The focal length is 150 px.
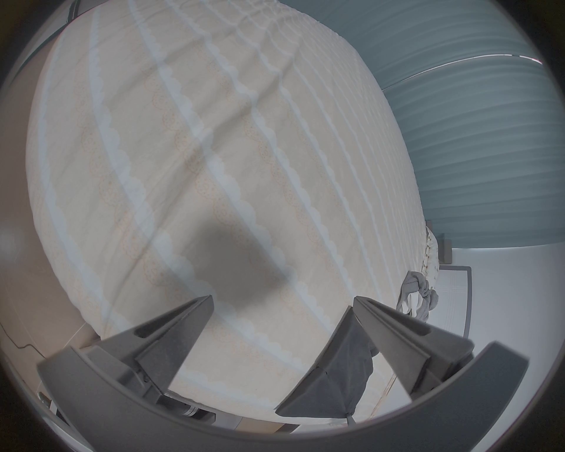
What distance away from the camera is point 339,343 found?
8.14 inches

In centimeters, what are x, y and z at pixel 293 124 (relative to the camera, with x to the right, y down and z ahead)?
(1.6, -14.2, 18.8)

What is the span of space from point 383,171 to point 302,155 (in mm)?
336

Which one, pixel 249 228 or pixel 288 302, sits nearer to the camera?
pixel 249 228

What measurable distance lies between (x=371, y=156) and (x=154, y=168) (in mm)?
433

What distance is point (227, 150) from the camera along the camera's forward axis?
0.446ft

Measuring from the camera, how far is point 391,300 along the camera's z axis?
1.312 feet

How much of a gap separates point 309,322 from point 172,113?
292mm

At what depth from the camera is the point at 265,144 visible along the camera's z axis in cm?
16.2

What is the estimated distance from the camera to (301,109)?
199 millimetres

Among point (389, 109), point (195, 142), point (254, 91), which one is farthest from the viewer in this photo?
point (389, 109)

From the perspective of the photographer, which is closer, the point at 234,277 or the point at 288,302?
the point at 234,277

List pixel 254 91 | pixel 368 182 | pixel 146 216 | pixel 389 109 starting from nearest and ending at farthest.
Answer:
pixel 146 216 < pixel 254 91 < pixel 368 182 < pixel 389 109

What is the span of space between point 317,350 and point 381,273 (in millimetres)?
252

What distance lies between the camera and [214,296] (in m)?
0.123

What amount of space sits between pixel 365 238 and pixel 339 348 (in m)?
0.210

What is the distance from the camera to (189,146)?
114 millimetres

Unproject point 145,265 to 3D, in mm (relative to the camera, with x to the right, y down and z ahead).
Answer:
(-107, 31, 93)

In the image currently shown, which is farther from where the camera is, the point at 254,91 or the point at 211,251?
the point at 254,91

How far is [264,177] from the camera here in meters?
0.160

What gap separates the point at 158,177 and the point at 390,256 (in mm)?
519

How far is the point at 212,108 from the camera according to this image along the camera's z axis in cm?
12.6

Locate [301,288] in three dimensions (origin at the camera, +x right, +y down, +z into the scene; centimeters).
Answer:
(2.4, 7.8, 18.2)
